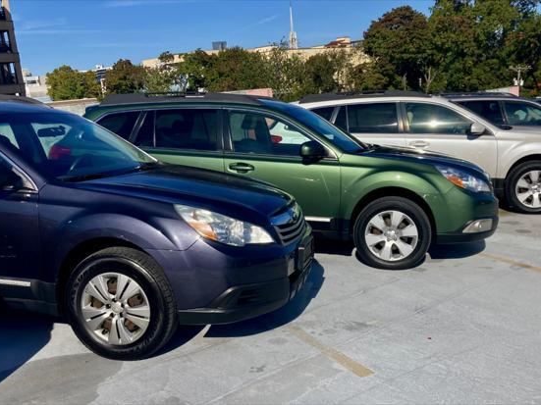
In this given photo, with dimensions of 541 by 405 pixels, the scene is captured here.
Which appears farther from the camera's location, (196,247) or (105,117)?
(105,117)

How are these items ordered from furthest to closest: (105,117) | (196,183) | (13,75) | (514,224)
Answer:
(13,75) → (514,224) → (105,117) → (196,183)

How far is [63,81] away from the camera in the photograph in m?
75.3

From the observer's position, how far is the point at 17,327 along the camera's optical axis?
4083 mm

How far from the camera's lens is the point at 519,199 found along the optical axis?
803 centimetres

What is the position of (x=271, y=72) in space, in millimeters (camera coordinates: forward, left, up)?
(38907, -74, 9627)

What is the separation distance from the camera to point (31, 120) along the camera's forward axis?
13.3ft

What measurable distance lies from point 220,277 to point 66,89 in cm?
7786

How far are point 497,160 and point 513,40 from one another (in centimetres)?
4935

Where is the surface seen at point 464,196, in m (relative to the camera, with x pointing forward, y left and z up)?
(5.30, -1.96, 0.06)

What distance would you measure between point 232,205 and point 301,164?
211 centimetres

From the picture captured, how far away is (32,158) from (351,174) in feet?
10.0

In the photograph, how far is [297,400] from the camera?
3.04 meters

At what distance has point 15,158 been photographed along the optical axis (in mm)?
3592

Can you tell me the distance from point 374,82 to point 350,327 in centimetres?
5266

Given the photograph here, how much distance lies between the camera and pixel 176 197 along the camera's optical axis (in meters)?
3.48

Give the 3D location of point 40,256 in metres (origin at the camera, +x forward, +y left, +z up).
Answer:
(3.51, 1.52, -0.36)

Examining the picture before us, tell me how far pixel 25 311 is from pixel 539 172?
727 cm

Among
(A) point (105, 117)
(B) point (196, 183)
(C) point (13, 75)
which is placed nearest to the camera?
(B) point (196, 183)

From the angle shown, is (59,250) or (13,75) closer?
(59,250)

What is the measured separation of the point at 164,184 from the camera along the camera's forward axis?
3741 millimetres

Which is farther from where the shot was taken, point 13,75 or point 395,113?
point 13,75

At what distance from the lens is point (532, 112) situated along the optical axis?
8963 mm
